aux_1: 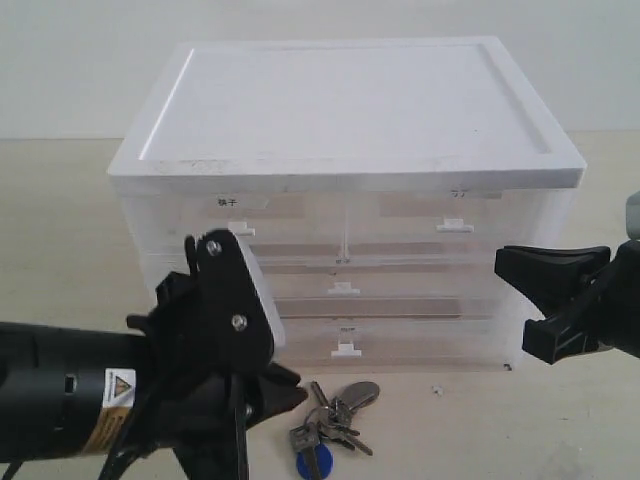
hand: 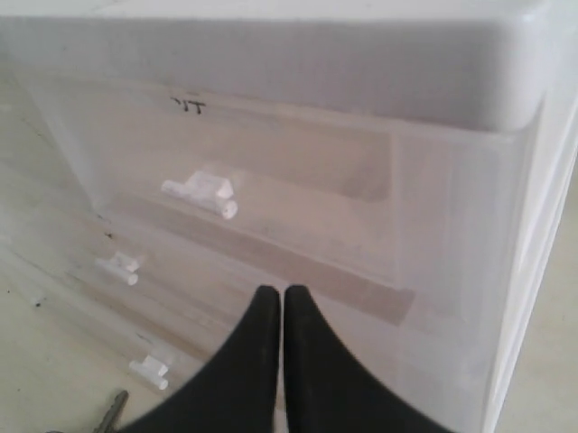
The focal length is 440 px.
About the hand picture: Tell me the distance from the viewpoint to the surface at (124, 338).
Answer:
33.0 cm
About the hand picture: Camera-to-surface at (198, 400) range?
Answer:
6.6 cm
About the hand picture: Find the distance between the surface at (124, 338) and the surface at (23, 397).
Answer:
7.2 cm
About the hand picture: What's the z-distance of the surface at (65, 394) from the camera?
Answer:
30.0 cm
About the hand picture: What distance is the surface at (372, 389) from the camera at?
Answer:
7.1 cm
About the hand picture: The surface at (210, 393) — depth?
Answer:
6.8 cm
